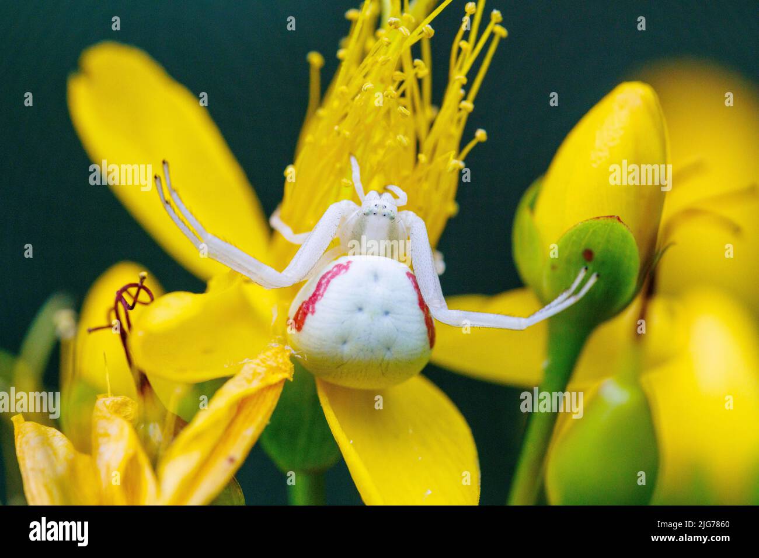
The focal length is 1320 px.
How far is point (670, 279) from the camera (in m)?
0.076
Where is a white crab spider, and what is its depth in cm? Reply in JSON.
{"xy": [361, 290], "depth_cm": 5.9}
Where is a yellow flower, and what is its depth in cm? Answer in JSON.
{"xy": [140, 424], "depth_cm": 5.7}
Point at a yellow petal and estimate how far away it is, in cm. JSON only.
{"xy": [157, 133], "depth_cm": 7.7}
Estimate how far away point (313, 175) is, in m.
0.070
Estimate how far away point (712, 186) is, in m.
0.076
